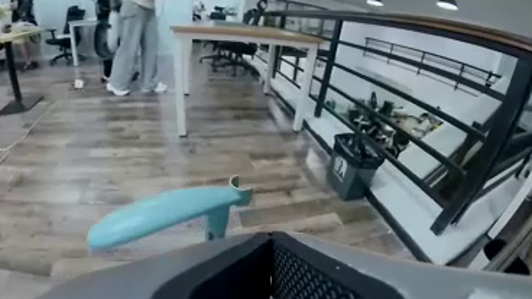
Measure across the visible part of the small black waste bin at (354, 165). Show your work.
Actual size: about 31.4 cm
Edges: (335, 190), (362, 142)
Size in the image = sqrt((362 - 335)^2 + (190 - 142)^2) = 55 px
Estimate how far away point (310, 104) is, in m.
2.163
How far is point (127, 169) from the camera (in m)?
1.108
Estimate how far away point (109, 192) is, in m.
0.931
